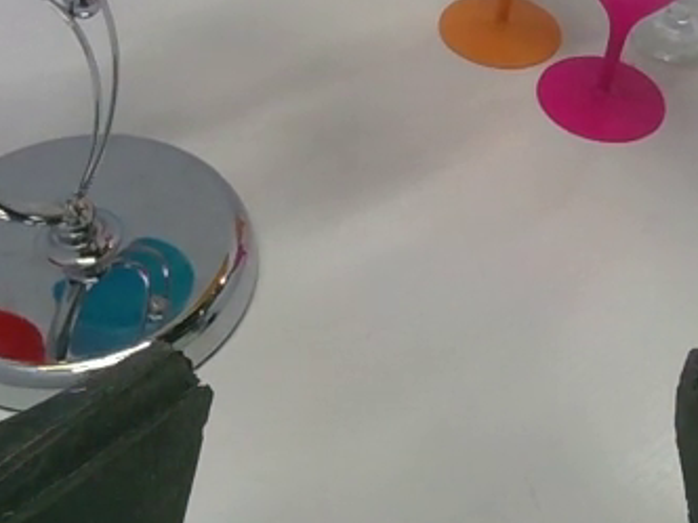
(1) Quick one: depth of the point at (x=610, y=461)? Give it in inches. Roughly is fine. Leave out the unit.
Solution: 14
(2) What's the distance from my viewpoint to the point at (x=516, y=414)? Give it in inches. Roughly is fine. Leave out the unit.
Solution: 15
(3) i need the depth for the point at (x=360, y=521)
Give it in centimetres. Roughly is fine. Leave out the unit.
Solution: 35
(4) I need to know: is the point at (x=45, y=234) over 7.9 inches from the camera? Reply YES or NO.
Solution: YES.
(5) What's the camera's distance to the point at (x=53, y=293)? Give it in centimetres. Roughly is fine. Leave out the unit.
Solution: 40
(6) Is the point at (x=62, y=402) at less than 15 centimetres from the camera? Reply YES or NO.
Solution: YES.
